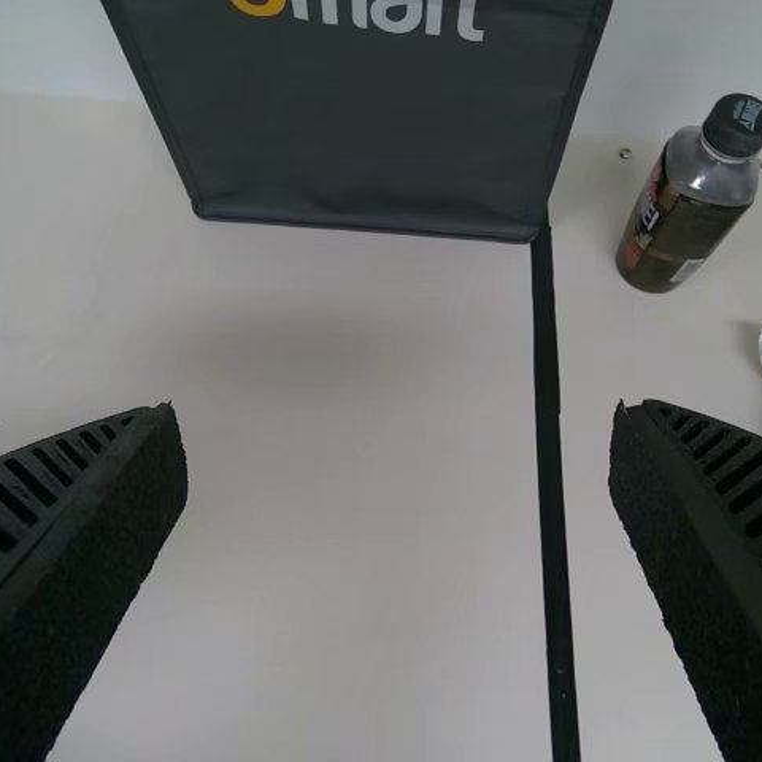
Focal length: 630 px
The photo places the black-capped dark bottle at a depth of 16.4 inches.
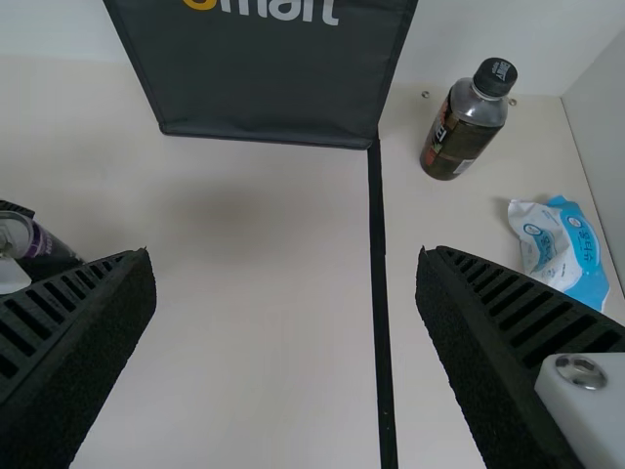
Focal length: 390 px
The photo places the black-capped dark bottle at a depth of 16.4 inches.
